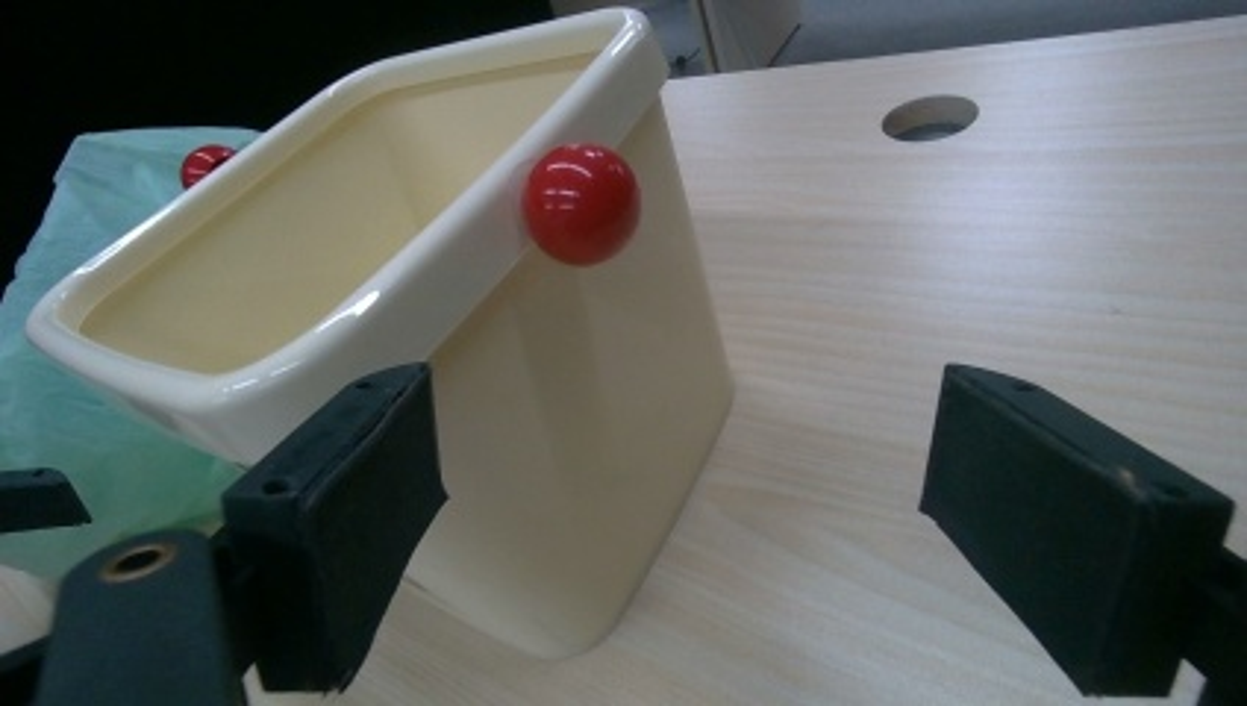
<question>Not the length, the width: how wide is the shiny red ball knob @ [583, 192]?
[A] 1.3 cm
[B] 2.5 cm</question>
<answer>[B] 2.5 cm</answer>
